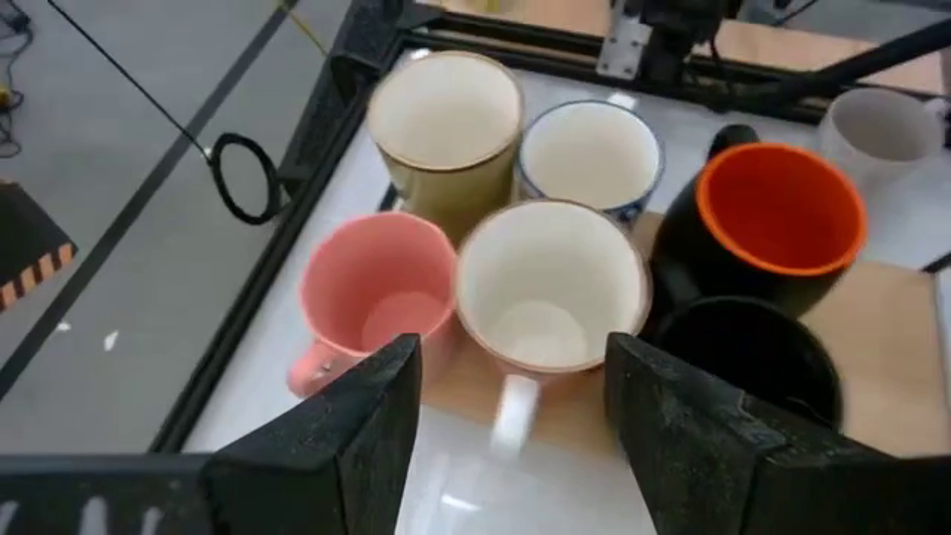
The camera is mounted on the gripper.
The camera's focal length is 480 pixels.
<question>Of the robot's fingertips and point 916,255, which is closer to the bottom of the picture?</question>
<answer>the robot's fingertips</answer>
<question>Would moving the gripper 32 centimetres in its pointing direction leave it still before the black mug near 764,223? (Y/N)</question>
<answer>N</answer>
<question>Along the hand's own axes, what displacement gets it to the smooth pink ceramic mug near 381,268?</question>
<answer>left 2.9 inches / down 1.8 inches / forward 7.5 inches</answer>
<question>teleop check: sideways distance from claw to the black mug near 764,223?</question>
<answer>right 6.3 inches</answer>
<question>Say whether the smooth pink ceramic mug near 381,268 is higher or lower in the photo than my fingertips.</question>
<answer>higher</answer>
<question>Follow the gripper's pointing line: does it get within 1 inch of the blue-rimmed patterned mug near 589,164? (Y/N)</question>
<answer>N</answer>
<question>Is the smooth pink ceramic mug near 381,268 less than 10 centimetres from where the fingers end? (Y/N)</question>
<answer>N</answer>
